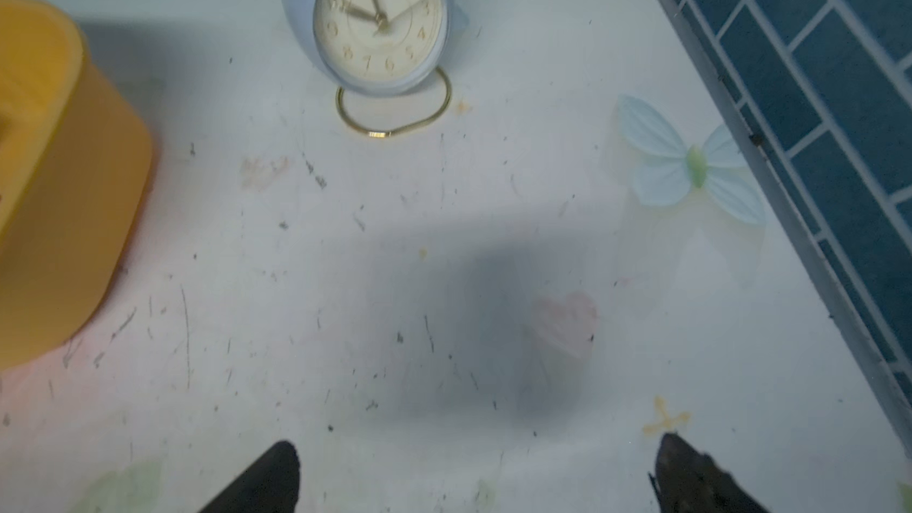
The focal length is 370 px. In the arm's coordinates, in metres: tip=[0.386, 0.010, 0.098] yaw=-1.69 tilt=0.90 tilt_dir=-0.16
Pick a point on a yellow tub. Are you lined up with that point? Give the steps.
Yellow tub: pixel (55, 188)
Going straight down, the gripper lands at: (456, 438)
Error right in the picture ≈ -0.169 m
Error up in the picture ≈ 0.085 m
Picture right, in the arm's axes = (cos(yaw), sin(yaw)) = (cos(-1.69), sin(-1.69)) = (-0.119, -0.993)
Picture up, in the arm's axes = (-sin(yaw), cos(yaw)) = (0.993, -0.119)
Move = error right × picture right + error up × picture up = -0.169 × (-0.119, -0.993) + 0.085 × (0.993, -0.119) = (0.105, 0.158) m
Target = tip + move = (0.386, 0.010) + (0.105, 0.158) = (0.491, 0.168) m
Length of the move = √(0.105² + 0.158²) = 0.190 m
Lined up (within 0.02 m)? 0.190 ≥ 0.02, so no
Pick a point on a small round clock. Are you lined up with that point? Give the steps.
Small round clock: pixel (378, 14)
Going straight down, the gripper lands at: (456, 438)
Error right in the picture ≈ -0.046 m
Error up in the picture ≈ 0.182 m
Picture right, in the arm's axes = (cos(yaw), sin(yaw)) = (cos(-1.69), sin(-1.69)) = (-0.119, -0.993)
Picture up, in the arm's axes = (-sin(yaw), cos(yaw)) = (0.993, -0.119)
Move = error right × picture right + error up × picture up = -0.046 × (-0.119, -0.993) + 0.182 × (0.993, -0.119) = (0.186, 0.024) m
Target = tip + move = (0.386, 0.010) + (0.186, 0.024) = (0.572, 0.034) m
Length of the move = √(0.186² + 0.024²) = 0.188 m
Lined up (within 0.02 m)? 0.188 ≥ 0.02, so no
